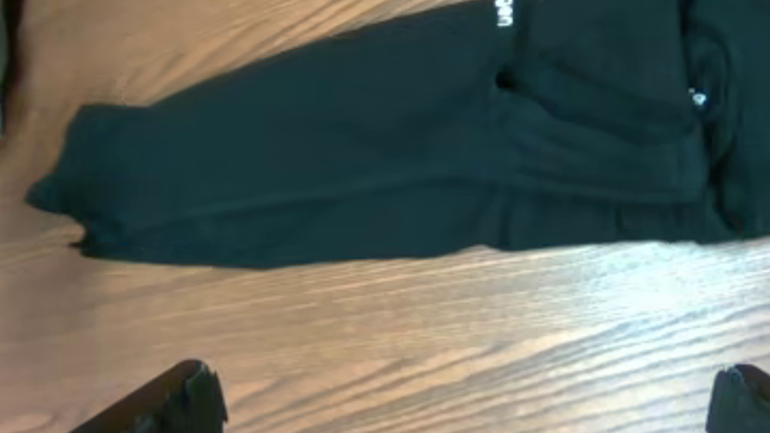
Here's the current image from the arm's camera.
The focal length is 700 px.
Figure out the distance from the fingertips to the black fabric at pixel x=442, y=133. Report lengths in inches.
approximately 14.6 in
